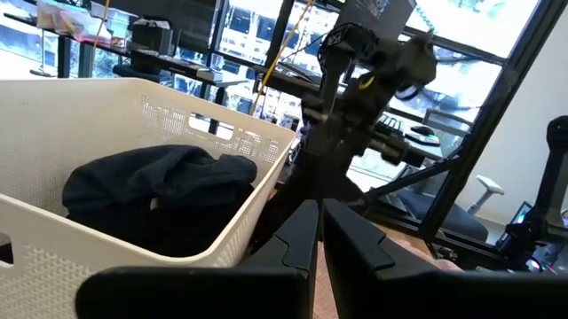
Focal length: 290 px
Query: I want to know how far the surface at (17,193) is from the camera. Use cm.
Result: 32.6cm
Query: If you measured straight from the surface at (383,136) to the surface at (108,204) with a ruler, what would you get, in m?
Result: 0.384m
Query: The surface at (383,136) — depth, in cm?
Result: 44.4cm
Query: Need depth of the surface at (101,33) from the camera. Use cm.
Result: 198.6cm
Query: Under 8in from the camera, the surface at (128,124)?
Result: no
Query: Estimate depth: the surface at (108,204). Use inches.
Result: 12.9in
